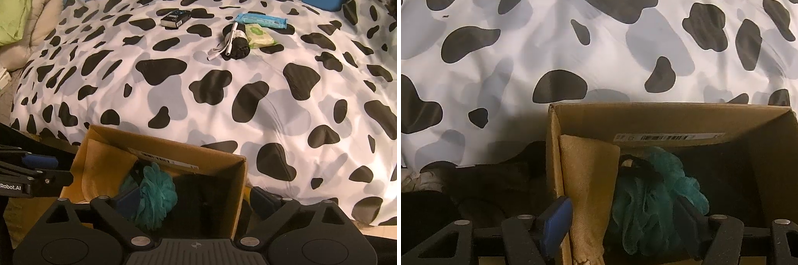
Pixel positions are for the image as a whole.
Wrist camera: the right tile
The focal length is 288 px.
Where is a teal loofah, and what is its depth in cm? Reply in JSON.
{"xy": [652, 200], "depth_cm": 27.3}
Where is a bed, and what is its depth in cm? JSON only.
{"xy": [509, 33], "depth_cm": 24.6}
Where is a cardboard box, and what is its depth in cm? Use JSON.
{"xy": [672, 119], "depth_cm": 26.6}
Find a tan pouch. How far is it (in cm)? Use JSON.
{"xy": [587, 184], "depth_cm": 22.9}
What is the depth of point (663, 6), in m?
0.31
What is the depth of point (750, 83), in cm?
33.3
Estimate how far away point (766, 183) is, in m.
0.32
